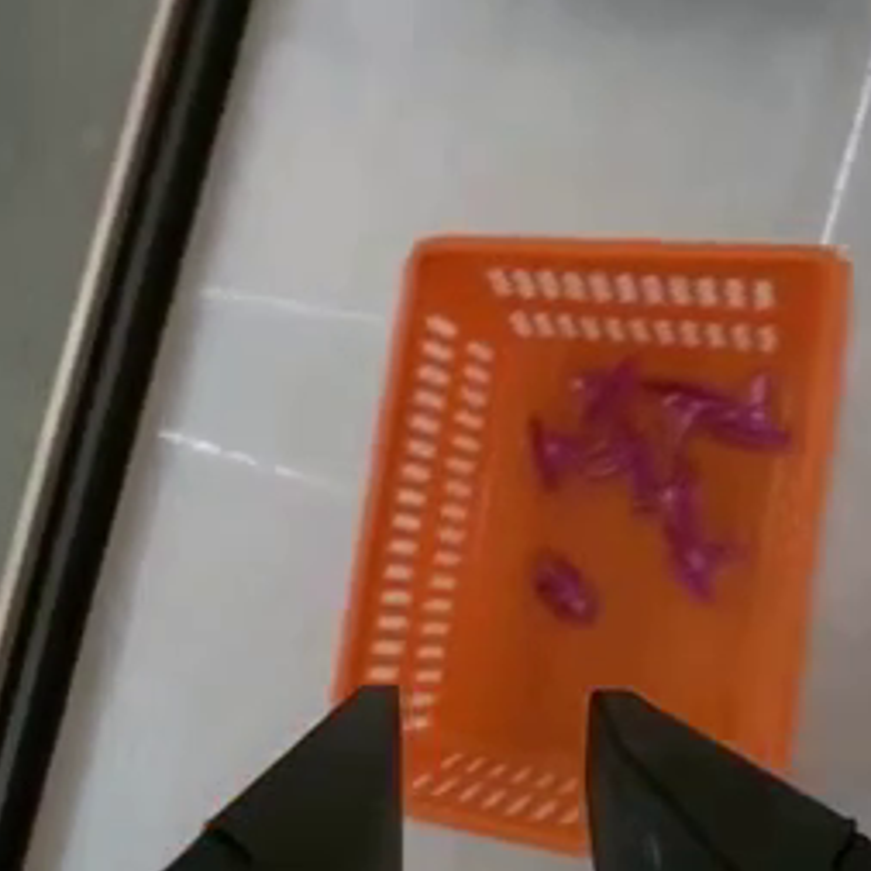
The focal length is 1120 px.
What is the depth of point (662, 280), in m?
0.29
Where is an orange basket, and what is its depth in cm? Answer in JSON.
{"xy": [528, 311], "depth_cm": 32.3}
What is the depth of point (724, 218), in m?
0.33
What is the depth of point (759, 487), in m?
0.31
